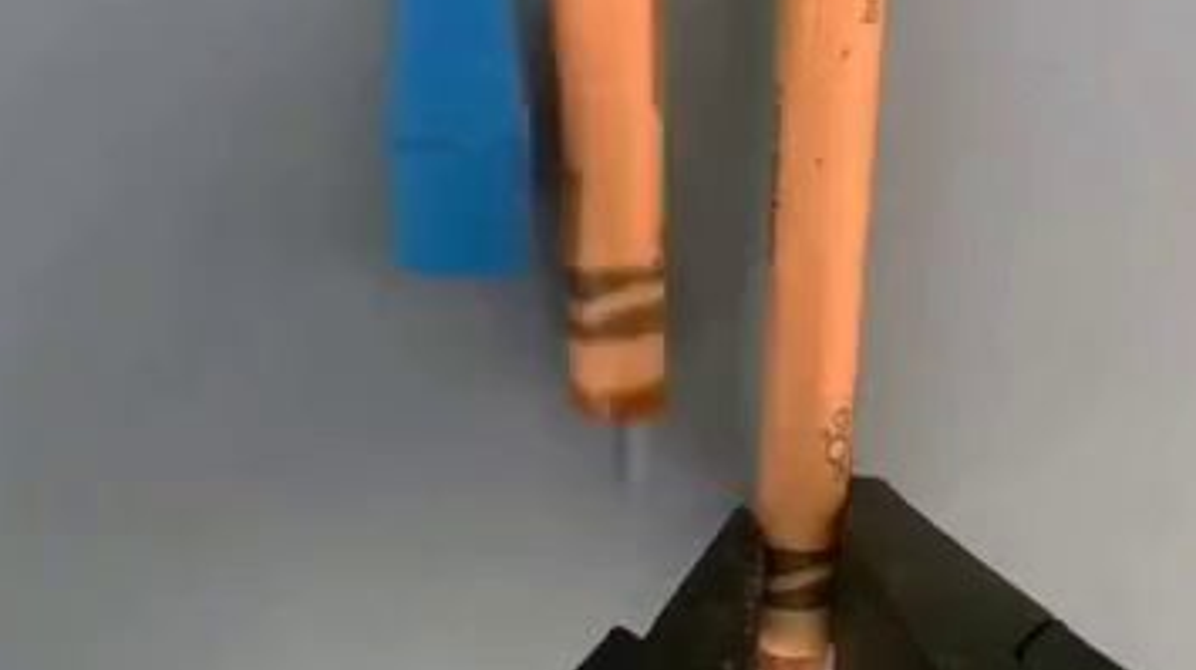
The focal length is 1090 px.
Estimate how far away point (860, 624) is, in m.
0.075
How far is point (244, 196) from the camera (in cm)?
9.1
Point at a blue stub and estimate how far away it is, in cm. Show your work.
Pixel: (459, 116)
Opposite edges: (389, 112), (527, 112)
Apparent span = 527 − 389 = 138 px
Physical span ≈ 1.1 cm
Depth = focal length × physical span ÷ apparent span = 1090 × 1.1 ÷ 138 = 8.7 cm
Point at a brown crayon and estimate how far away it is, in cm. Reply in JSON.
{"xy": [806, 372], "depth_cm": 9.4}
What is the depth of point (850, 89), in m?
0.087
